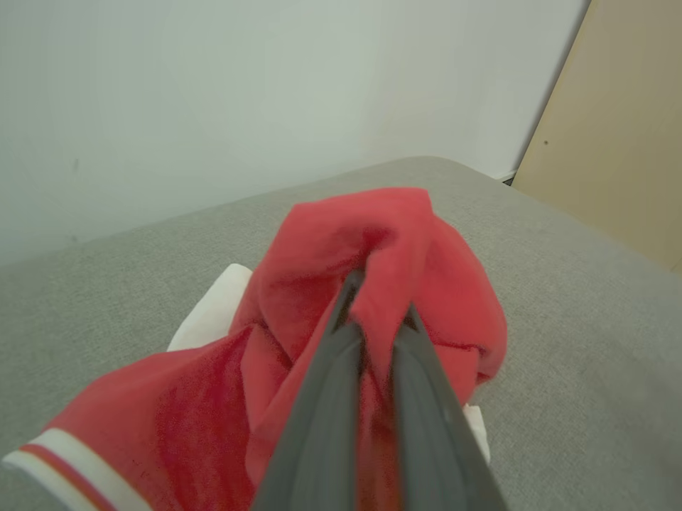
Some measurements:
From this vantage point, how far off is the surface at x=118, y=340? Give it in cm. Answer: The depth is 21.9cm.
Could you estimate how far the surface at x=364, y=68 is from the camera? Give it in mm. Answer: Roughly 612mm.
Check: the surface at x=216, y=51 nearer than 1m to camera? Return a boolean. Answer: True
